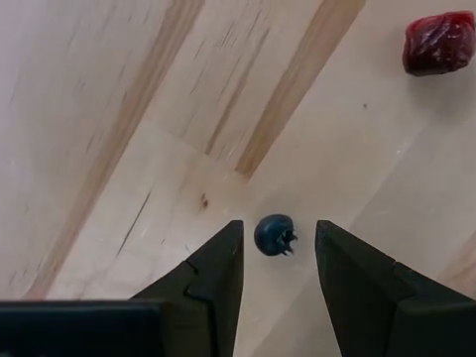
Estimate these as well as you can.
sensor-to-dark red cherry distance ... 9.3 cm
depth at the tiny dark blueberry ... 11.5 cm
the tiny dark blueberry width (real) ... 1.5 cm
